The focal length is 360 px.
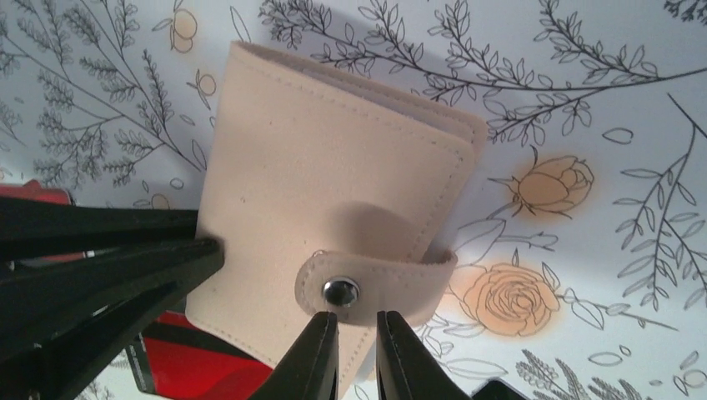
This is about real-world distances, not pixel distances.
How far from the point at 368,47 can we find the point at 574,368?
122 millimetres

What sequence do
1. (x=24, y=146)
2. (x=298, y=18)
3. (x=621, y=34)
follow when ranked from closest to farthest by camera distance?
(x=621, y=34) → (x=298, y=18) → (x=24, y=146)

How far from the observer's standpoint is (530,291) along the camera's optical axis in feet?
0.372

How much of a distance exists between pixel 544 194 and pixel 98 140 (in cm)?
16.7

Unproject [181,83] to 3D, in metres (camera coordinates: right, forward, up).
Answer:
(-0.062, 0.127, 0.043)

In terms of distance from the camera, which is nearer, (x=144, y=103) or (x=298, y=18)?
(x=298, y=18)

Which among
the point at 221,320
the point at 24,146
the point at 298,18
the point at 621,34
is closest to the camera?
the point at 621,34

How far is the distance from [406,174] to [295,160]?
0.031m

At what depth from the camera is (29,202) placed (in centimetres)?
9.9

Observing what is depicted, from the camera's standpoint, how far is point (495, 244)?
112 millimetres

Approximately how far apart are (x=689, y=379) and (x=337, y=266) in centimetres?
11.3

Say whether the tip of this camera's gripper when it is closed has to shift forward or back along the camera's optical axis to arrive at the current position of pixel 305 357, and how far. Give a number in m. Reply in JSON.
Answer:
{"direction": "back", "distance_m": 0.028}

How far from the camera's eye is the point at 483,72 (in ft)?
0.324

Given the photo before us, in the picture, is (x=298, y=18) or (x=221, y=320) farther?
(x=221, y=320)

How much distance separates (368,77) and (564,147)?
59 mm

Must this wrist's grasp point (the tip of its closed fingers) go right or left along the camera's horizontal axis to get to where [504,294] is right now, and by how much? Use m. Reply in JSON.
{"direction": "right", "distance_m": 0.047}

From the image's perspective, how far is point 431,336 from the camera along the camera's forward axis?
128mm

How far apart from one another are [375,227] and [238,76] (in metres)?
0.056

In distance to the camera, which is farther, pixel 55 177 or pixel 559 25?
pixel 55 177

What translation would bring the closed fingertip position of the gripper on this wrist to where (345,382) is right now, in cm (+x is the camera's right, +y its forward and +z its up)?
(-0.5, 3.0, -3.0)

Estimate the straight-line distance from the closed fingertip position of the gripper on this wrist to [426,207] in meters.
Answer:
0.037

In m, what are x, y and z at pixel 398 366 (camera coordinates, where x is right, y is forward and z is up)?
(0.008, 0.063, -0.029)

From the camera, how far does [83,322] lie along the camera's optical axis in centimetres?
11.4

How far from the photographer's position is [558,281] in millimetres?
110

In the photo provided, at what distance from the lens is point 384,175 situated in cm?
9.5

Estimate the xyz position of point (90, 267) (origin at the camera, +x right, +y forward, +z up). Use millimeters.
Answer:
(-70, 94, -17)

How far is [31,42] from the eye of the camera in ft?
0.460
